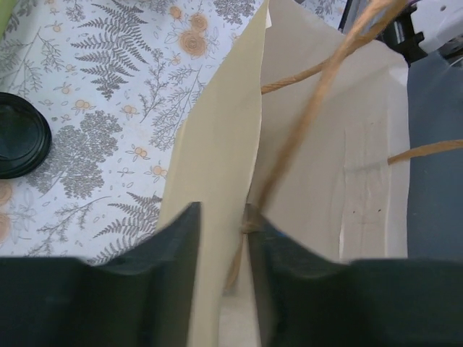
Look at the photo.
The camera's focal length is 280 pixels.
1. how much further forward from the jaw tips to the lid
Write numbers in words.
sixteen centimetres
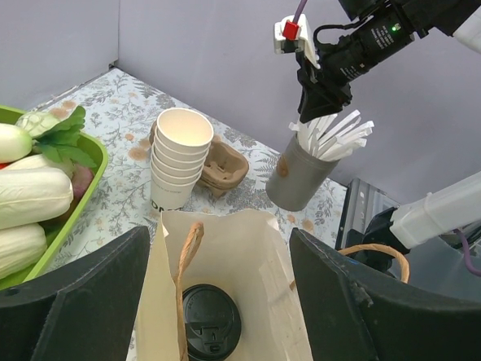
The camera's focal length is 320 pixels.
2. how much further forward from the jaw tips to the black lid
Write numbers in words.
five centimetres
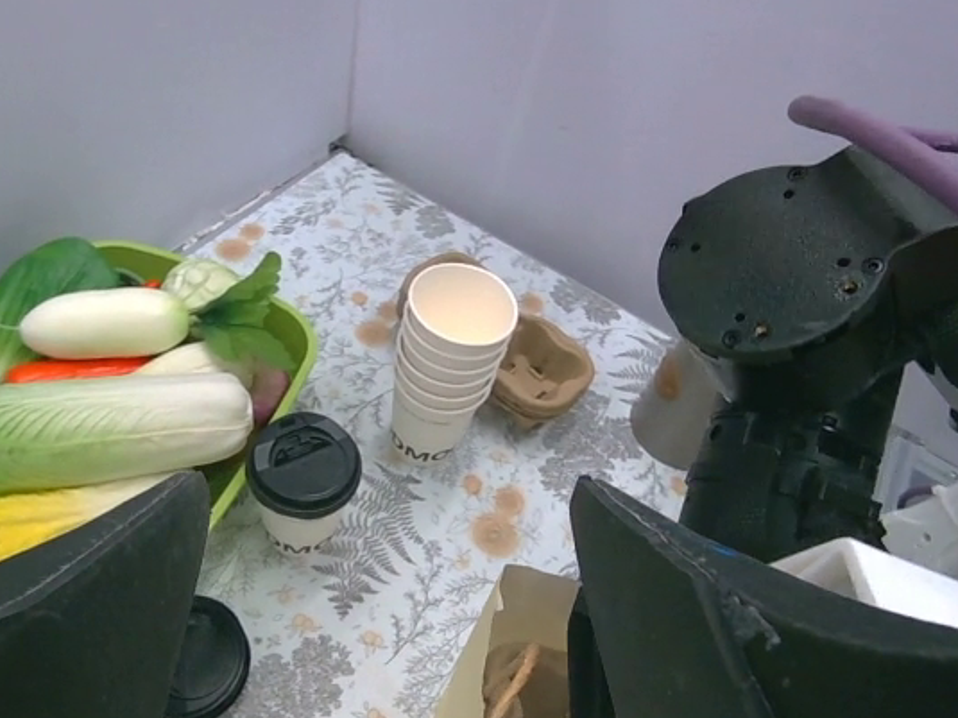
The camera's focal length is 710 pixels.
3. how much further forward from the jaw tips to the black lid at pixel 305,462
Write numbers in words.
twenty-three centimetres
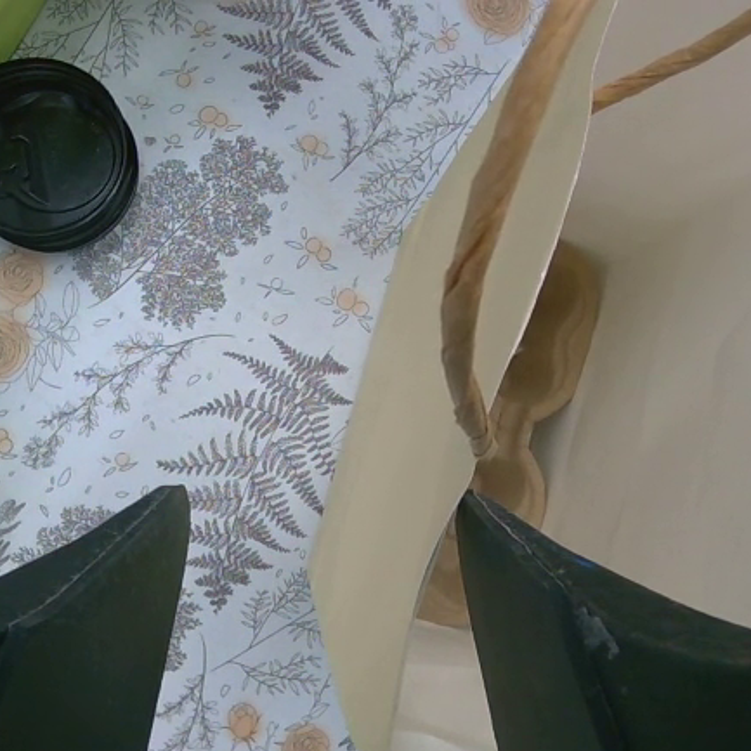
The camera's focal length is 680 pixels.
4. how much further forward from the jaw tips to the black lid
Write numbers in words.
twenty-five centimetres
